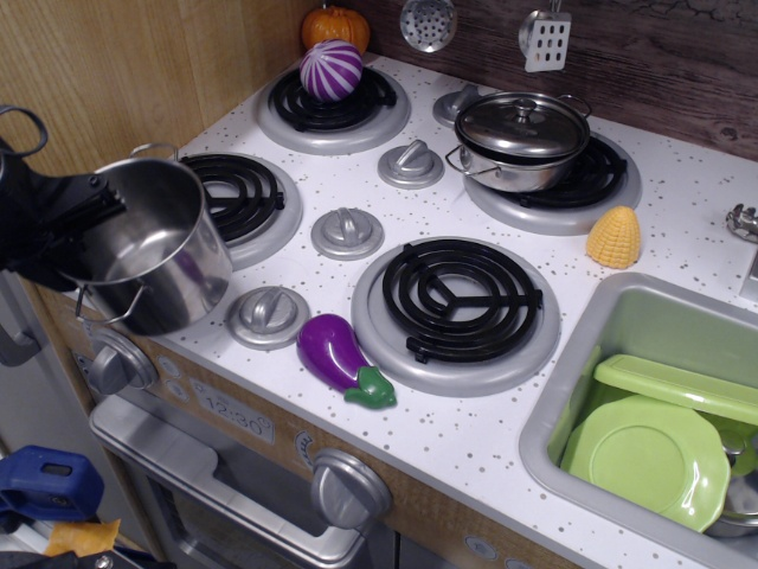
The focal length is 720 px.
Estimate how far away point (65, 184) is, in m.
0.390
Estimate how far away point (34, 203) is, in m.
0.382
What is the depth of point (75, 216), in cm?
40.3
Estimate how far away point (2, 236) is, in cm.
37.6
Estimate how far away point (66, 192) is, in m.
0.388
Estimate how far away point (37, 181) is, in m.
0.393
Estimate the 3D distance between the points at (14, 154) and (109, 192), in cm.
5.1
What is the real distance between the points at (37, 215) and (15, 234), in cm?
1.6
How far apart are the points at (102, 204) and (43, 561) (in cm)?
23.5
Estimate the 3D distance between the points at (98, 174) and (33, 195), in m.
0.035
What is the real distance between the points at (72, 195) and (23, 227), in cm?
3.0
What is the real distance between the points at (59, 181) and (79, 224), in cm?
2.6
